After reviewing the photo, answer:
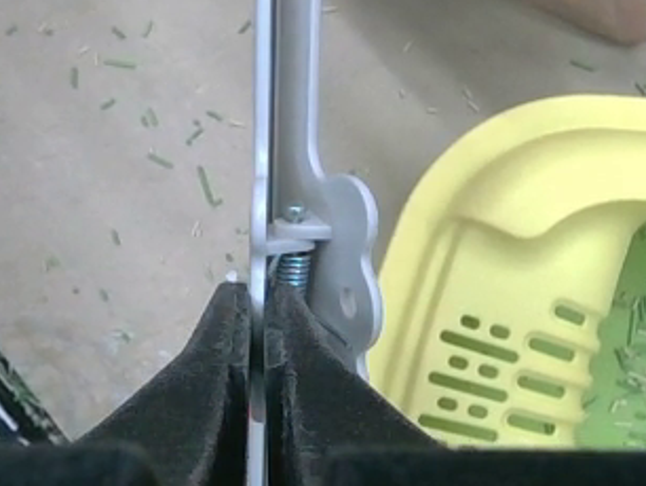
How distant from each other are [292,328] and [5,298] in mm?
266

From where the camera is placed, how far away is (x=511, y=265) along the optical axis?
259 millimetres

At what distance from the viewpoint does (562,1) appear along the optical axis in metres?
0.342

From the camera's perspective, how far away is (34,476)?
0.034 m

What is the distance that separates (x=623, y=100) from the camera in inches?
10.82

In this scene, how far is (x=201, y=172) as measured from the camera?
1.162ft

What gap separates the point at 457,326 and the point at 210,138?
0.490ft

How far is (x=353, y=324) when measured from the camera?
0.146 meters

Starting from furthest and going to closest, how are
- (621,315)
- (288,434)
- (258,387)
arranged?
1. (621,315)
2. (258,387)
3. (288,434)

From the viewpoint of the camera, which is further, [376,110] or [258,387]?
[376,110]

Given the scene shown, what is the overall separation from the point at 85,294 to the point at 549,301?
19.3 cm

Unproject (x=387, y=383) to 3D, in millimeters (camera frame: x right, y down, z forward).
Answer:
(20, 44, 264)

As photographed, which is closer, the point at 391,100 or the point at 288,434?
the point at 288,434

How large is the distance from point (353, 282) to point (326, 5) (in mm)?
241

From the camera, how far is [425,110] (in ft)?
1.171

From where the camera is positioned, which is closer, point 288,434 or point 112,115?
point 288,434

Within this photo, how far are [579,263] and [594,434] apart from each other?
11.1 centimetres

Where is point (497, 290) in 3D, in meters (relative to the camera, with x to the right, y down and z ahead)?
(0.053, 0.014, 0.260)

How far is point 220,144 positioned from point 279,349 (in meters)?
0.255

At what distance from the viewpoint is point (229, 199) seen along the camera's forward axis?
0.354 meters

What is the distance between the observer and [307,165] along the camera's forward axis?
0.154m

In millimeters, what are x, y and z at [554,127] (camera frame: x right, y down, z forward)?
(74, -37, 272)

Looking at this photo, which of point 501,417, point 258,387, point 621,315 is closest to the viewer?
point 258,387
